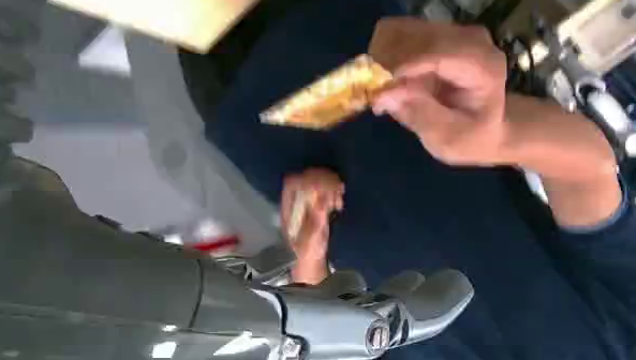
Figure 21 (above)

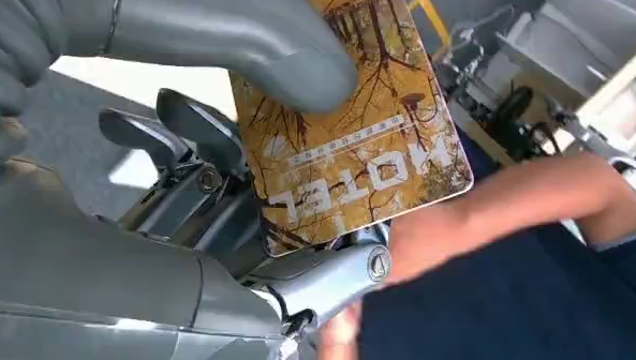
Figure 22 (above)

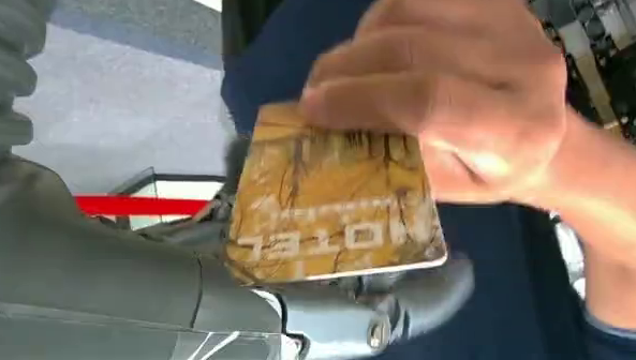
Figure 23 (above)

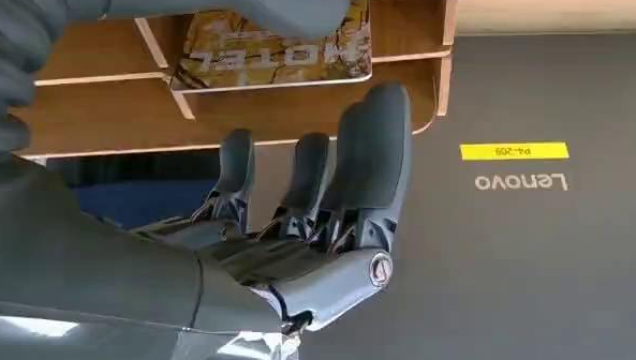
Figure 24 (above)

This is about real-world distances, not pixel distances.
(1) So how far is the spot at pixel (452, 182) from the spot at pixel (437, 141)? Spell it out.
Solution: three centimetres
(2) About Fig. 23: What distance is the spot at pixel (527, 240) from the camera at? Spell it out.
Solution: forty-four centimetres
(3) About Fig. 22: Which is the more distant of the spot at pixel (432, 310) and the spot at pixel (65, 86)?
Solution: the spot at pixel (65, 86)
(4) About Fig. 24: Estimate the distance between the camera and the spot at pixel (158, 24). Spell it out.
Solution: fifteen centimetres
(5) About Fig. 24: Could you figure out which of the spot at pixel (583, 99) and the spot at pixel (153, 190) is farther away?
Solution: the spot at pixel (153, 190)
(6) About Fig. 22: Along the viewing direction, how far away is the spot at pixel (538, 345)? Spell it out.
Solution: fifty centimetres
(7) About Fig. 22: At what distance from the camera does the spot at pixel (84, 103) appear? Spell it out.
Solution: one hundred forty-five centimetres
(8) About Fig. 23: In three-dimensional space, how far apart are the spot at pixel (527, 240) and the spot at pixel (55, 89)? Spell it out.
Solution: two hundred nine centimetres
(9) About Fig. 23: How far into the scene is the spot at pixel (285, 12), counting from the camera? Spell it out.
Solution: fifty centimetres
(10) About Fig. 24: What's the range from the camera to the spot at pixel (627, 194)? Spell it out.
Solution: twenty-nine centimetres
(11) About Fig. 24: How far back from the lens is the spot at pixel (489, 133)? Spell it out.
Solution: thirty-one centimetres
